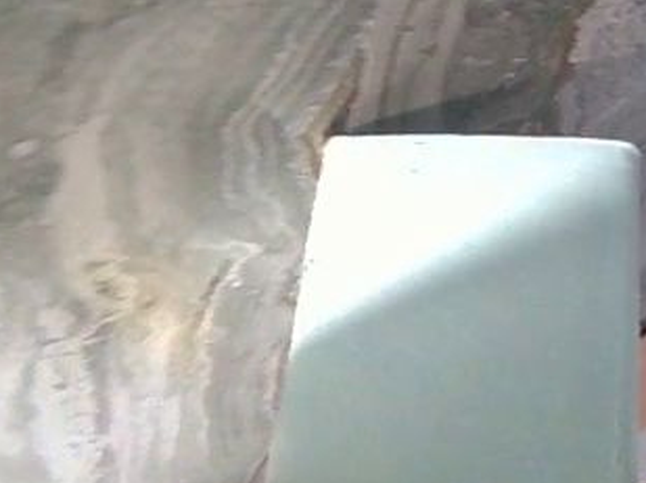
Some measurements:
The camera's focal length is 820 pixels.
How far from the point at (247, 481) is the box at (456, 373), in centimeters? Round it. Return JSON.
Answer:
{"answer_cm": 17}
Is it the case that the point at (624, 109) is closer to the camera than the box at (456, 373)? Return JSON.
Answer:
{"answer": false}
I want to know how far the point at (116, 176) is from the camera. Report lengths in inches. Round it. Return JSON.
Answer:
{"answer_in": 4}
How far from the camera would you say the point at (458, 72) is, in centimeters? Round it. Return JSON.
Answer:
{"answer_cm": 11}
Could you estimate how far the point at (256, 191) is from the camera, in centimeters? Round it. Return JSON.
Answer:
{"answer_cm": 12}
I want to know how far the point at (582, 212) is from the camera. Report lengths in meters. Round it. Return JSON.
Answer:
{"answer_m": 0.09}
